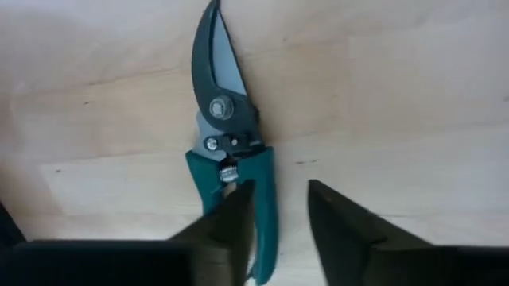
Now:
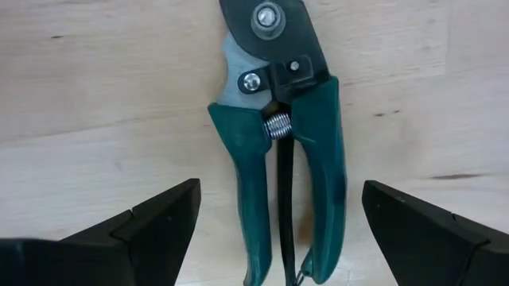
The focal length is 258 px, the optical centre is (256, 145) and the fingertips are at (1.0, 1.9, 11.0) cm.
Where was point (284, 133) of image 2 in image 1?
[232, 179]
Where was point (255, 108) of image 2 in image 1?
[215, 160]
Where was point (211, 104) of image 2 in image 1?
[187, 152]
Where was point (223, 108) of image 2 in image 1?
[195, 156]
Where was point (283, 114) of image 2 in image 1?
[233, 166]
